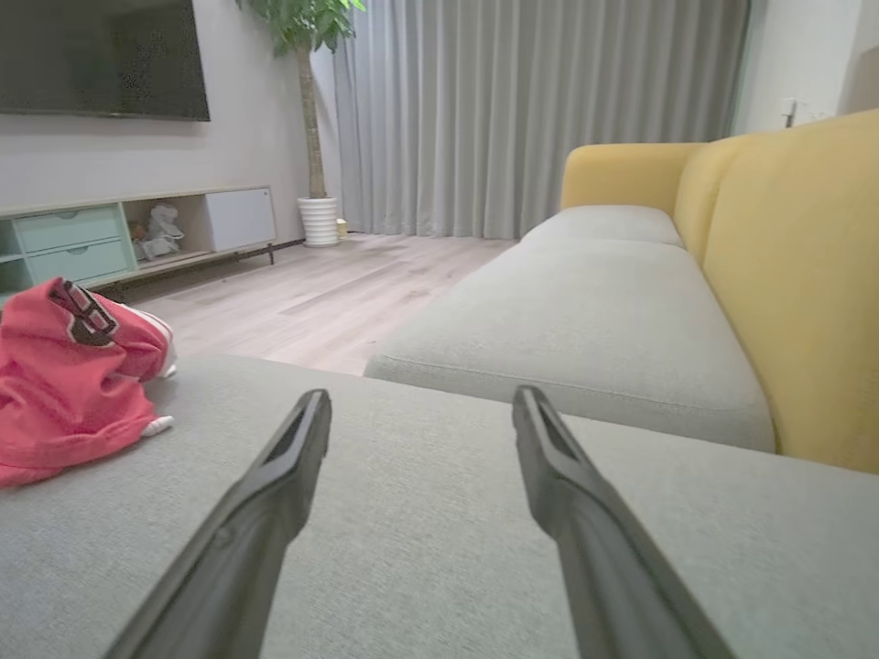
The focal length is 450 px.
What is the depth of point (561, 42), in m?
3.116
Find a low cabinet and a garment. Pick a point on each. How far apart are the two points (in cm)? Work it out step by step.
Low cabinet: at (29, 252), depth ≈ 176.3 cm
Garment: at (53, 393), depth ≈ 37.5 cm
Offset in the image plane ≈ 133.1 cm
Depth offset = 176.3 - 37.5 = 138.8 cm
Straight-line distance = √(offset in the image plane² + depth offset²) = √(133.1² + 138.8²) = 192.3 cm
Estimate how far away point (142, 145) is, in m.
2.463
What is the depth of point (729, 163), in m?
1.313
